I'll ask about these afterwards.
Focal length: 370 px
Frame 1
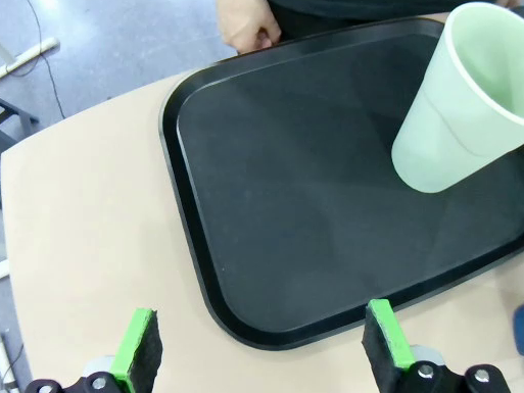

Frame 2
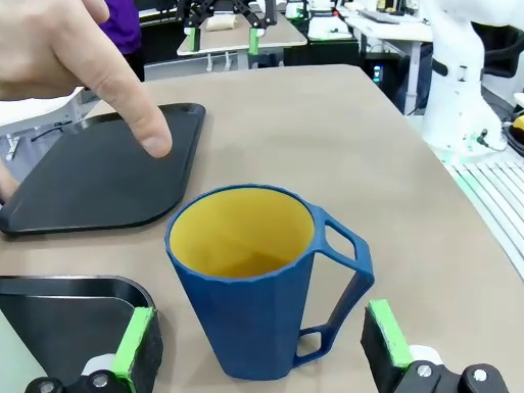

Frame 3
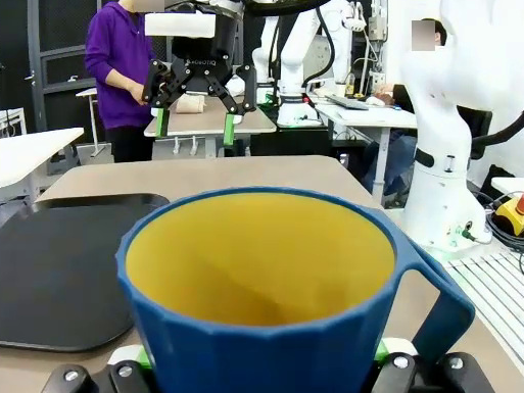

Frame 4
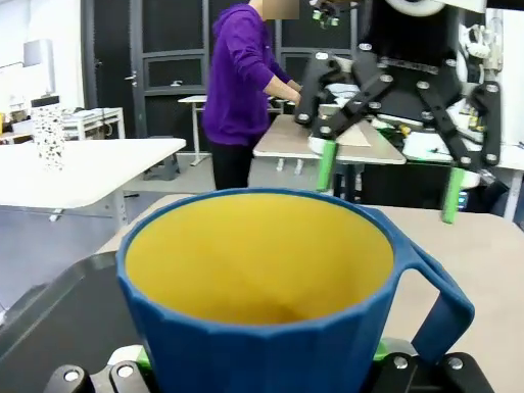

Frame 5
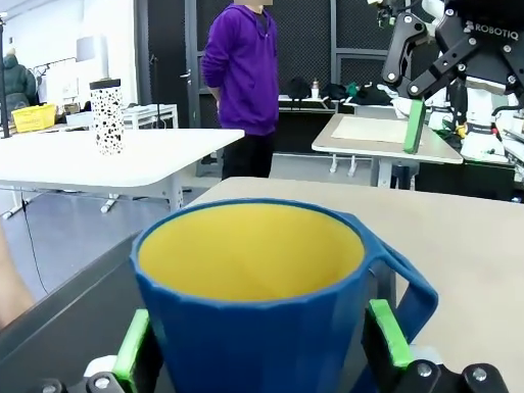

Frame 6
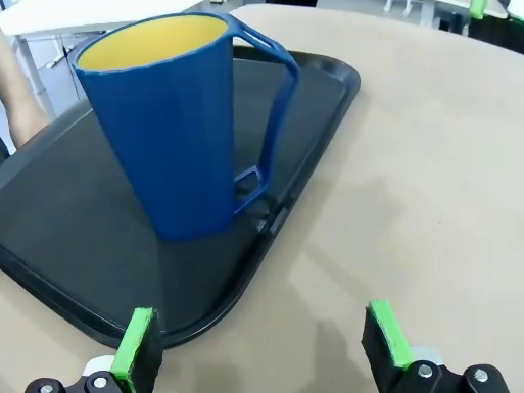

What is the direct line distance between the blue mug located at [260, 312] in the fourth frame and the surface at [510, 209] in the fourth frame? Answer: About 181.7cm.
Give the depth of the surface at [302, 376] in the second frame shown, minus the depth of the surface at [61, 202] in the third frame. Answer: -31.9cm.
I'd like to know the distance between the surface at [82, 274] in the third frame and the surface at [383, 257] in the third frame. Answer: About 37.5cm.
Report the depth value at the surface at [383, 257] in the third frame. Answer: About 9.8cm.
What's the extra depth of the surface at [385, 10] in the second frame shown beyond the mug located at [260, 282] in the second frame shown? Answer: About 224.9cm.
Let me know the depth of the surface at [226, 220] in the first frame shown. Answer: About 30.9cm.
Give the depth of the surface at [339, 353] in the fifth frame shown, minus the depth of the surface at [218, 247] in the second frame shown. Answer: -12.6cm.
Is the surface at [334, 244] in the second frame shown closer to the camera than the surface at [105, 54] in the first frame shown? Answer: Yes.
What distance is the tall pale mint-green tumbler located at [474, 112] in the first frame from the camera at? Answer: About 17.3cm.
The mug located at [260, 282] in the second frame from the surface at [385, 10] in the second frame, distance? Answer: About 281.5cm.
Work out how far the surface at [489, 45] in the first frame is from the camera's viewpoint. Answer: About 19.9cm.
